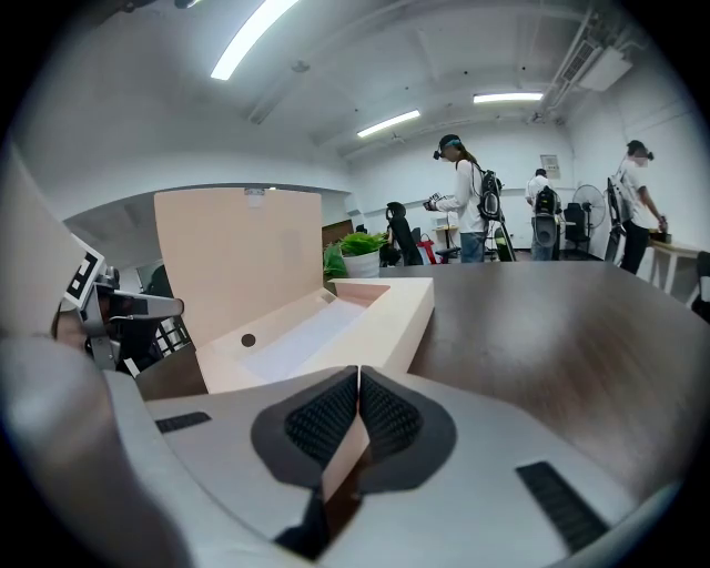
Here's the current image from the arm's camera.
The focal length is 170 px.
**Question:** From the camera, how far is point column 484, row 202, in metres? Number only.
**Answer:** 1.01

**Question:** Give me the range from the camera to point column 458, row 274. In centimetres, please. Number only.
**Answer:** 43

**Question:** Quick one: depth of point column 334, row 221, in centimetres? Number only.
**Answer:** 527

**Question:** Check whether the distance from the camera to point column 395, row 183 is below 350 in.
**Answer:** yes

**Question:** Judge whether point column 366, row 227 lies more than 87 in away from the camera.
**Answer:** yes

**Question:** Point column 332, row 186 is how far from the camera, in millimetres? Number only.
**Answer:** 3764

